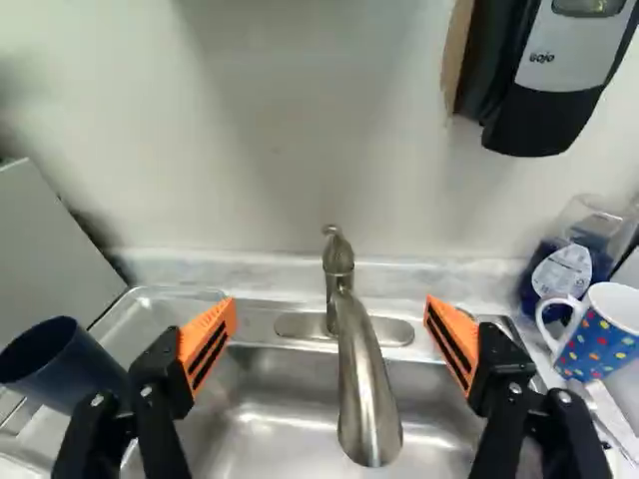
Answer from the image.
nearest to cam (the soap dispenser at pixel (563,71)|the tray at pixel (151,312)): soap dispenser
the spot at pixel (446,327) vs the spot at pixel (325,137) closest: spot at pixel (446,327)
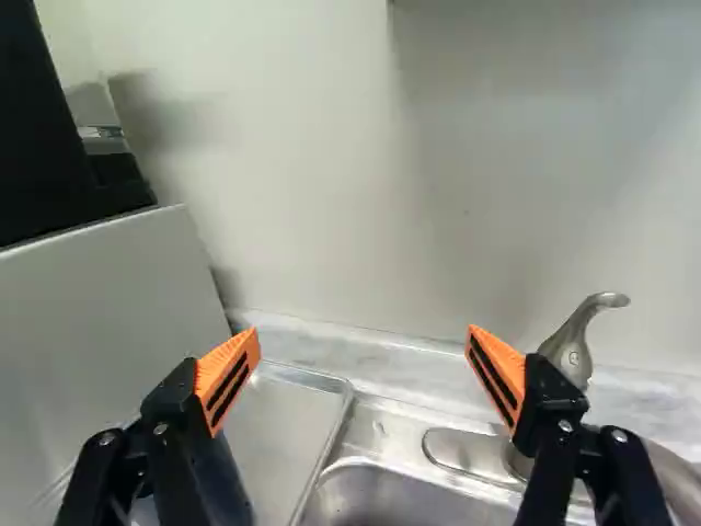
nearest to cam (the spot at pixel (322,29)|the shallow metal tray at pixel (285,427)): spot at pixel (322,29)
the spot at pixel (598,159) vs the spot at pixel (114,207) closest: spot at pixel (598,159)
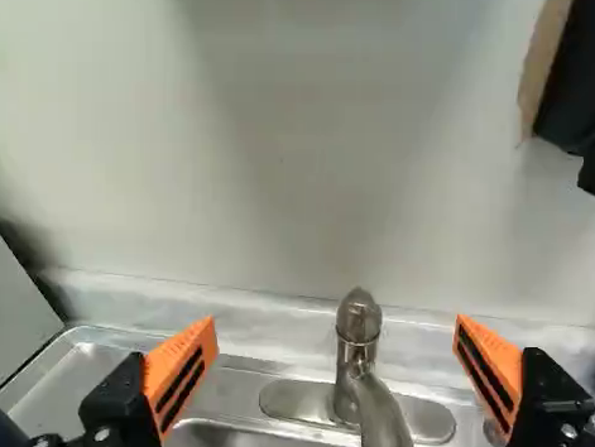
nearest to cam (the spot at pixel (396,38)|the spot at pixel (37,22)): spot at pixel (396,38)
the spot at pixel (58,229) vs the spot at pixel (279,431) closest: spot at pixel (279,431)
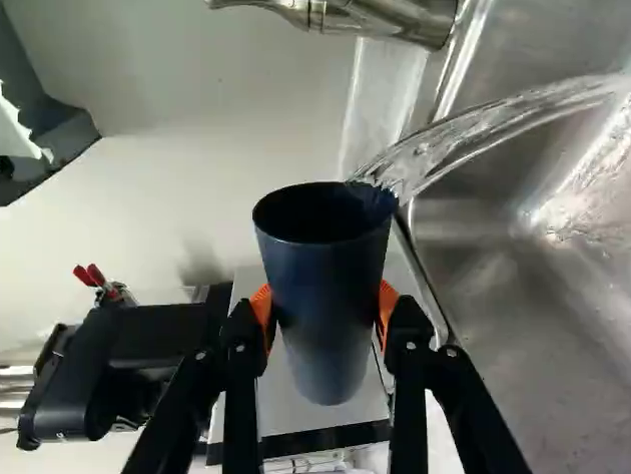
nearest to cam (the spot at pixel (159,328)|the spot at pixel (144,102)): spot at pixel (144,102)
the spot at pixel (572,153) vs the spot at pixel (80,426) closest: spot at pixel (572,153)
